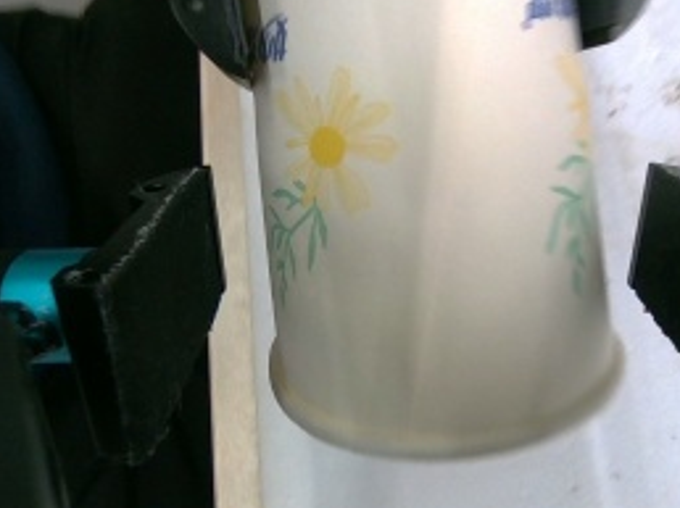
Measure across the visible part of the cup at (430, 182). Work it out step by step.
Physical size ≈ 6.1 cm
Endpoints: (262, 192), (591, 173)
Apparent size = √((591 - 262)² + (192 - 173)²) = 330 px
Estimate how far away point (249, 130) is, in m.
0.216
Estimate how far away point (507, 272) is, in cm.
9.6
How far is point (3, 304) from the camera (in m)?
0.078
